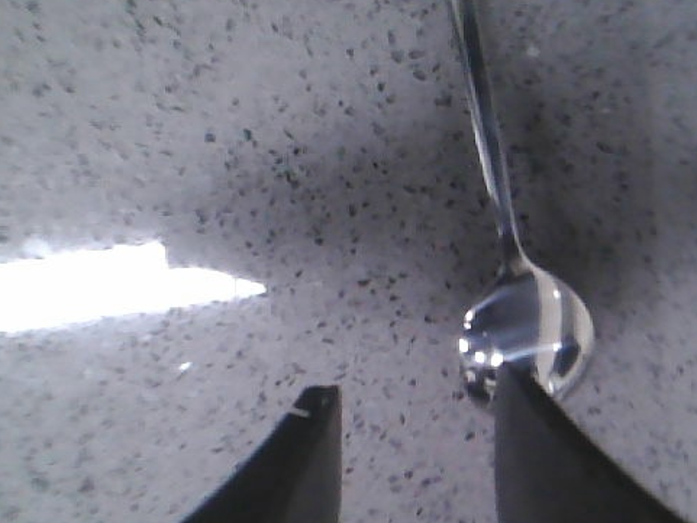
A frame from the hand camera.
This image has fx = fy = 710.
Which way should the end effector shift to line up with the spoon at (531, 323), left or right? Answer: right
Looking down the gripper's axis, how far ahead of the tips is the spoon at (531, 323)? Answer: 7 cm
